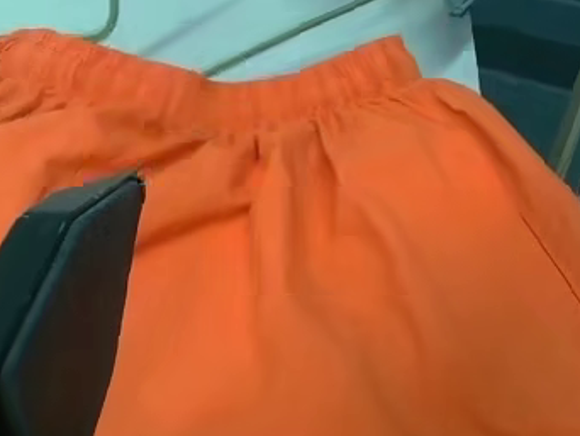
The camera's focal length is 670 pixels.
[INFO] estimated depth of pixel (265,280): 9.9 inches
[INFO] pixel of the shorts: (267,313)
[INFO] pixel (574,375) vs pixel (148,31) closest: pixel (574,375)
